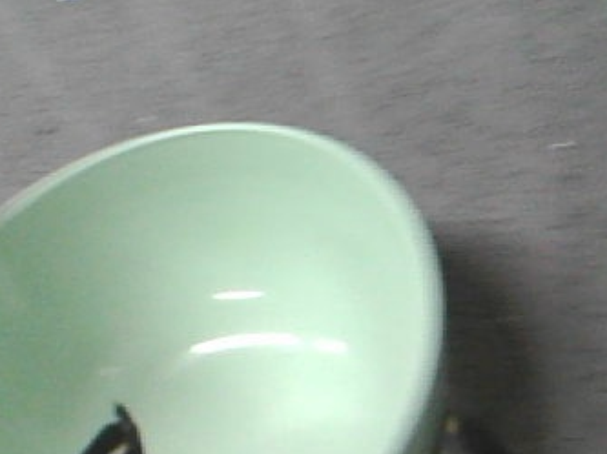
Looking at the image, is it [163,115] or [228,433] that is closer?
[228,433]

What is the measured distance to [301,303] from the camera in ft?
1.187

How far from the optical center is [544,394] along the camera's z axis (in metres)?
0.330

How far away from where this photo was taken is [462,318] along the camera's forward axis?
0.363 m

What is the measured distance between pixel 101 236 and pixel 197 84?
0.653 ft

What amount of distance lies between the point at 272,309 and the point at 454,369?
77 mm

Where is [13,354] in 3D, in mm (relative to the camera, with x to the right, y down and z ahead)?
(-115, 51, 352)

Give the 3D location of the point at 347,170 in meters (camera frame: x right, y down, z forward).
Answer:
(0.015, -0.019, 0.304)

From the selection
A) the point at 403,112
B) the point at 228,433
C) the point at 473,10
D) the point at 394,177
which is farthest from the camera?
the point at 473,10

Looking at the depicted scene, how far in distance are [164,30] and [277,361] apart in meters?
0.310

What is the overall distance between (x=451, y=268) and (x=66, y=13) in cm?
40.3

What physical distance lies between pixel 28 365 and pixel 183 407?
0.064 metres

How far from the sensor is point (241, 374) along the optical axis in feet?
1.194

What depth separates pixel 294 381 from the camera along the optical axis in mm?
353

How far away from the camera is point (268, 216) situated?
13.70 inches

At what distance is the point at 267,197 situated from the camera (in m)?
0.343

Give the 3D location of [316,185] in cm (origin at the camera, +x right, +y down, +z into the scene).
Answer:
(0.5, -1.5, 32.4)

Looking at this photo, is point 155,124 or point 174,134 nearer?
point 174,134

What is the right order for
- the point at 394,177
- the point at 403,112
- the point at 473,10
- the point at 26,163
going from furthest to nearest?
1. the point at 26,163
2. the point at 473,10
3. the point at 403,112
4. the point at 394,177

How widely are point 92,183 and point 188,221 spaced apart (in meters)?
0.041

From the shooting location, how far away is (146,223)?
1.181 ft

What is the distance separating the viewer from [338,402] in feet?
1.110

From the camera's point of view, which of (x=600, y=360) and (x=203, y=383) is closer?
(x=600, y=360)
